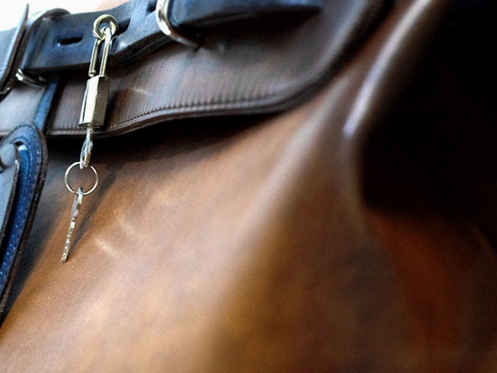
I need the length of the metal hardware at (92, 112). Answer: About 10.7 centimeters
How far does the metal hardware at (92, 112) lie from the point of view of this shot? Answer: About 48.4 centimeters
